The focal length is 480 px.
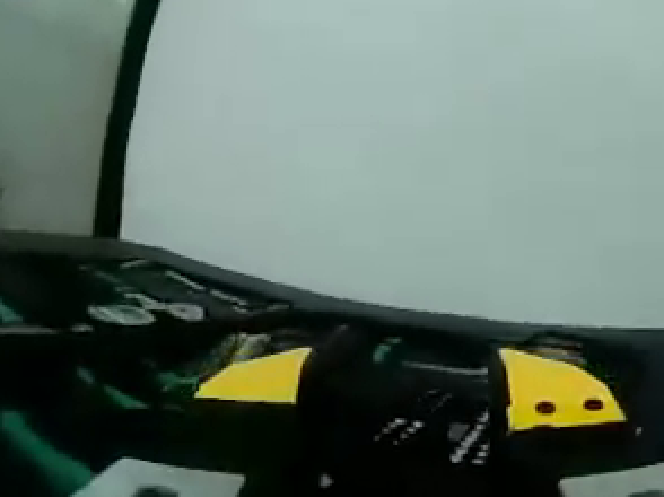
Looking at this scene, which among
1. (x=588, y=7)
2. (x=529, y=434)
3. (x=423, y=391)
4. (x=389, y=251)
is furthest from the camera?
(x=389, y=251)

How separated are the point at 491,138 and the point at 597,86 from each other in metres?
0.166

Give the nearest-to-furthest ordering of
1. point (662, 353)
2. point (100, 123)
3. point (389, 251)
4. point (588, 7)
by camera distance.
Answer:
point (662, 353) → point (588, 7) → point (389, 251) → point (100, 123)

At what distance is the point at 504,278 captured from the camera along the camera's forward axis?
0.623 metres

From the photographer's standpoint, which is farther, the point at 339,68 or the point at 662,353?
the point at 339,68

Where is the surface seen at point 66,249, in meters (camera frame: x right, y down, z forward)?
(-0.385, 0.023, 0.623)

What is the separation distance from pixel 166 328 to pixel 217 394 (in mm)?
263

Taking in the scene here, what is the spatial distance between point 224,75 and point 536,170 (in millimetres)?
643

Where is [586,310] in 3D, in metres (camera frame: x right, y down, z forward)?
(0.323, 0.095, 0.563)

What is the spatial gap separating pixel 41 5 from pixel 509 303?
1116mm

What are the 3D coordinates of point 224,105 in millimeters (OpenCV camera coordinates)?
(-220, -276, 912)

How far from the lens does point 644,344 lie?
0.418 m

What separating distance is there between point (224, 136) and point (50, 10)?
544 millimetres

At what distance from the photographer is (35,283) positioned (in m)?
0.376

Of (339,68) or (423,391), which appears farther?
(339,68)

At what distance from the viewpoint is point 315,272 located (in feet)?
2.610

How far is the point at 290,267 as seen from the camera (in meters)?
0.824

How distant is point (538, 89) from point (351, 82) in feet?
1.011

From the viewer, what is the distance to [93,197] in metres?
1.099

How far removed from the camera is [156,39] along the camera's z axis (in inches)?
41.84

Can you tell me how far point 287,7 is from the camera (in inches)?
32.48

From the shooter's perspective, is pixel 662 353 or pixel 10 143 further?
pixel 10 143

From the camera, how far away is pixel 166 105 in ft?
3.361
